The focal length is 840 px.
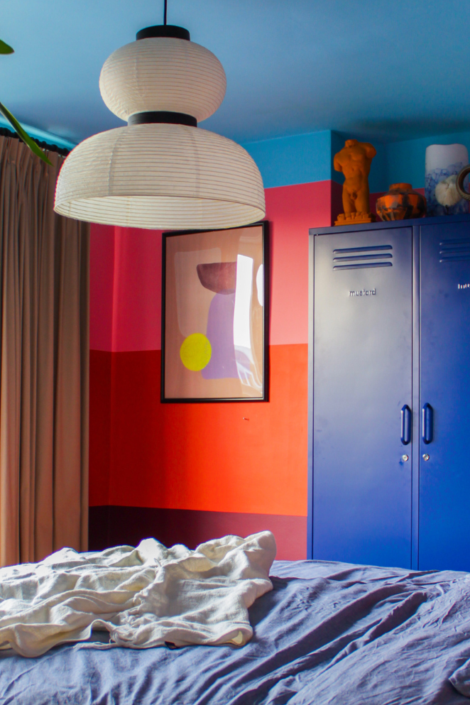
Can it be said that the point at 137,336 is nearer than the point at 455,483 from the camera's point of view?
No

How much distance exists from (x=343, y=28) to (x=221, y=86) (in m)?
0.99

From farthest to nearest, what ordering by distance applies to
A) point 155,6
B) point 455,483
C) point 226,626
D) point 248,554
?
point 455,483 > point 155,6 > point 248,554 > point 226,626

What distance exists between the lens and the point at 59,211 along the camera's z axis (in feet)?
8.18

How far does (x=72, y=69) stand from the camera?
360cm

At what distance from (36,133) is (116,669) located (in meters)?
3.42

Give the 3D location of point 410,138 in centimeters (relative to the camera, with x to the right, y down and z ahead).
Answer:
(93, -113, 441)

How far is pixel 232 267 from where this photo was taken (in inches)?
179

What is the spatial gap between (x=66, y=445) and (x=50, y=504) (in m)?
0.32

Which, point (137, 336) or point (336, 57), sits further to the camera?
point (137, 336)

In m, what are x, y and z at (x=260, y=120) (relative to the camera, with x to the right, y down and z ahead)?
(0.13, -1.16, 4.19)

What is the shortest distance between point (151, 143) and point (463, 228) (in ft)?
6.21

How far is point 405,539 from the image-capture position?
3654 millimetres

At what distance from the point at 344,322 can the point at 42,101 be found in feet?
5.86

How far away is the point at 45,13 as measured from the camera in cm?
305

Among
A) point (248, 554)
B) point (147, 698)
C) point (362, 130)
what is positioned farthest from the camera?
point (362, 130)

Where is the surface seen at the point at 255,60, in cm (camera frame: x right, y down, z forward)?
(8, -120, 345)

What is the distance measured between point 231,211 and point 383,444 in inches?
62.5

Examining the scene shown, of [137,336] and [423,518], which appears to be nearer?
[423,518]

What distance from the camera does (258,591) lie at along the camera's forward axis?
229cm

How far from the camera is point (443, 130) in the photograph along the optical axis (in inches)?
168

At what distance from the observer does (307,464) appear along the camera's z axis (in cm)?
423

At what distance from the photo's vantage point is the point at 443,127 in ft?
13.8
